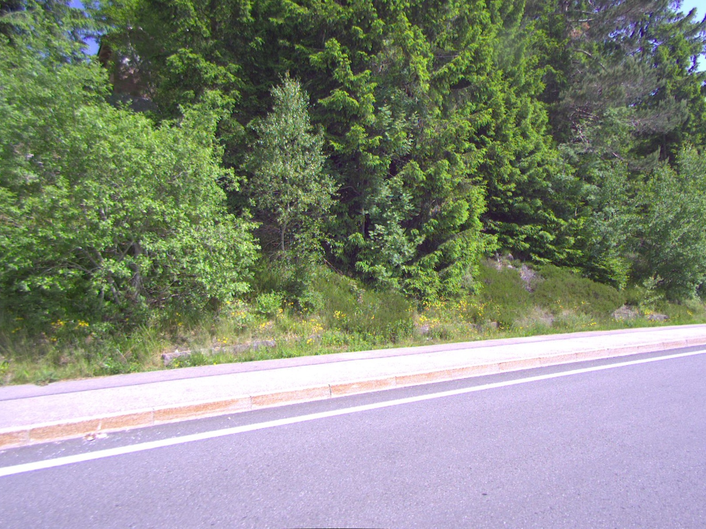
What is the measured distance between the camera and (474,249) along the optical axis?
15554mm

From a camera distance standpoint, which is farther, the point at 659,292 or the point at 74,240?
the point at 659,292

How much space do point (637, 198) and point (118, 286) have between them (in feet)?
73.4

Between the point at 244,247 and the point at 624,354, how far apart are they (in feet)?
24.9

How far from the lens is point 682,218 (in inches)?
708

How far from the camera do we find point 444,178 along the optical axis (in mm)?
14511

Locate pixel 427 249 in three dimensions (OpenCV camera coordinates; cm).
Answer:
(238, -47, 1396)

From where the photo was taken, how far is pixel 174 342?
24.0ft

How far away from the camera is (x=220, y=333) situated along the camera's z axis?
7959 mm

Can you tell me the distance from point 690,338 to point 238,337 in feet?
33.1

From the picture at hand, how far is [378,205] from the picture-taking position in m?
12.2

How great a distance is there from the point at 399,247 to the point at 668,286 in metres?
13.3

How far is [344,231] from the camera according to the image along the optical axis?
12.5m

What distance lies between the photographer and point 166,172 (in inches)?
298

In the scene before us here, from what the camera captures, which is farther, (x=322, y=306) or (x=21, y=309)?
(x=322, y=306)

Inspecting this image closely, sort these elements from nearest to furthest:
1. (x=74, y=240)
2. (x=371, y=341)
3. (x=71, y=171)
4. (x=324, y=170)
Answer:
(x=74, y=240) < (x=71, y=171) < (x=371, y=341) < (x=324, y=170)

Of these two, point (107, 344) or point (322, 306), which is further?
point (322, 306)

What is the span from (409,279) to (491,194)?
6288mm

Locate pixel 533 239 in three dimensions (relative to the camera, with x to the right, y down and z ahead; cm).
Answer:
(712, -94, 1741)

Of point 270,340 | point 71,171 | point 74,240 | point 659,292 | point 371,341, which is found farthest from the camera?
point 659,292

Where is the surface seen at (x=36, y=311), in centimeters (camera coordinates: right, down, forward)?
(-498, 71, 666)

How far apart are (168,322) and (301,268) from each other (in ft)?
10.2

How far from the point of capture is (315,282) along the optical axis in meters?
10.9
